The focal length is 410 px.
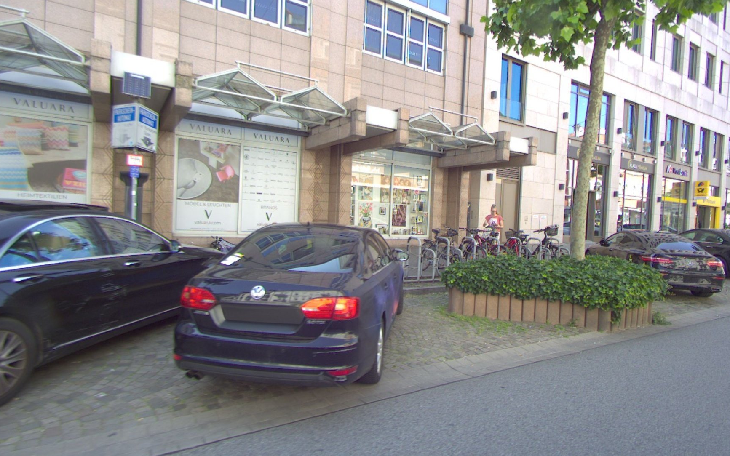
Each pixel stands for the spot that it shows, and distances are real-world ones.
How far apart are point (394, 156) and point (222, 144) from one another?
642cm

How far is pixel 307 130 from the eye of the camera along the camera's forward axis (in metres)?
12.8

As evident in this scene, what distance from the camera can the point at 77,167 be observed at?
34.2 ft

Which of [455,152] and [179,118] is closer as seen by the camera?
[179,118]

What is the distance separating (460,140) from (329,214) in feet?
17.0

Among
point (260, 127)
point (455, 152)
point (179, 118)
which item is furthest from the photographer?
point (455, 152)

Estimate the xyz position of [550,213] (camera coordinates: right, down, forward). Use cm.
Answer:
(895, -69, 1967)

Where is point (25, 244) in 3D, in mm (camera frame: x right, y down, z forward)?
(-2890, 132, 3660)

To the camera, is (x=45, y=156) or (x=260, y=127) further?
(x=260, y=127)

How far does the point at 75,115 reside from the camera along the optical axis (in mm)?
10308

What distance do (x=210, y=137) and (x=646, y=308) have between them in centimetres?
1126

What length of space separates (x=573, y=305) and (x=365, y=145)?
7744mm

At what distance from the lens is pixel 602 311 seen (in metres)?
6.16

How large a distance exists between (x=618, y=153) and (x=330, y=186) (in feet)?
58.3

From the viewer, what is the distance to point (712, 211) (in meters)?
29.7

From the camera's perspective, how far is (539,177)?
19169mm

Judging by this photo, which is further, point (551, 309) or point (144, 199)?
point (144, 199)

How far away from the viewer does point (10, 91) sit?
9.75 m

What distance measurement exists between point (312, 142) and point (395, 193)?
4627 millimetres

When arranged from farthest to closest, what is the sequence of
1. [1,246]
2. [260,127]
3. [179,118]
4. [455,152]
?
[455,152], [260,127], [179,118], [1,246]

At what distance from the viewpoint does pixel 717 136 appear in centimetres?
2963

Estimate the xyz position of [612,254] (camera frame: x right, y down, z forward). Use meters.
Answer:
(4.86, 0.49, 7.95)

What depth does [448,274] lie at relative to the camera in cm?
667
